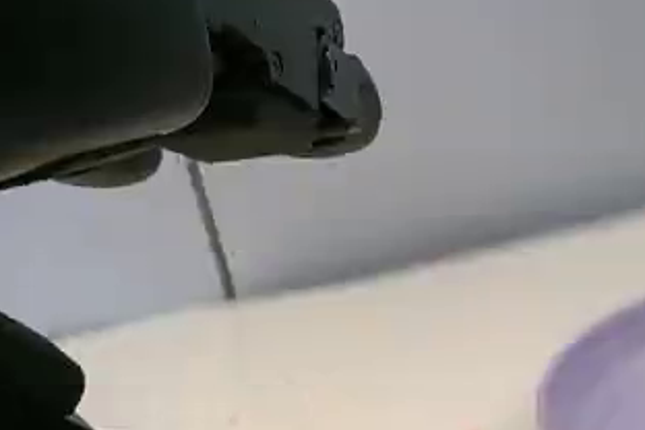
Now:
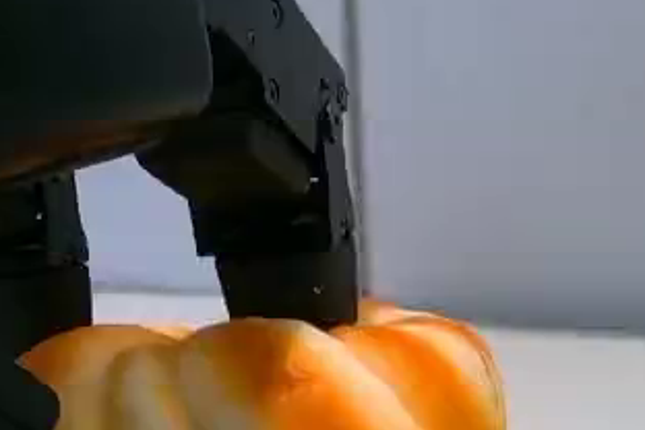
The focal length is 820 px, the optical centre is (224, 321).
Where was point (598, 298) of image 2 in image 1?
[407, 239]
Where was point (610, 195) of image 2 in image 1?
[394, 161]
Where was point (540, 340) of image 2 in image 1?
[376, 281]
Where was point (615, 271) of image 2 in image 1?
[413, 216]
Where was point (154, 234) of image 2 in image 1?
[40, 286]
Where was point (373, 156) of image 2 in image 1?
[212, 174]
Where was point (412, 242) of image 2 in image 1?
[259, 234]
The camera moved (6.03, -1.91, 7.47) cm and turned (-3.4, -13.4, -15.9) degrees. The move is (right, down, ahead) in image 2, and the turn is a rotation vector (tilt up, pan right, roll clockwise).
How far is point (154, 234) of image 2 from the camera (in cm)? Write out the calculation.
Match in image 1: (40, 286)
Lens distortion: small
With the camera's turn undone = (40, 286) rotated by (3.4, 13.4, 15.9) degrees = (255, 217)
Parallax in x = 255 - 154 = 101 px
Pixels from centre = 255 - 224 = 31 px
Depth = (focal length * move right - pixels from centre * move ahead) / parallax = (820 * 6.03 - 31 * 7.47) / 101 = (4944.6 - 231.57) / 101 = 4713.03 / 101 = 46.7 cm
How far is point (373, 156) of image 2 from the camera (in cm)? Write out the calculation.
Match in image 1: (212, 174)
Lens distortion: small
With the camera's turn undone = (212, 174) rotated by (3.4, 13.4, 15.9) degrees = (455, 148)
Parallax in x = 455 - 373 = 82 px
Pixels from centre = 455 - 224 = 231 px
Depth = (focal length * move right - pixels from centre * move ahead) / parallax = (820 * 6.03 - 231 * 7.47) / 82 = (4944.6 - 1725.57) / 82 = 3219.03 / 82 = 39.3 cm
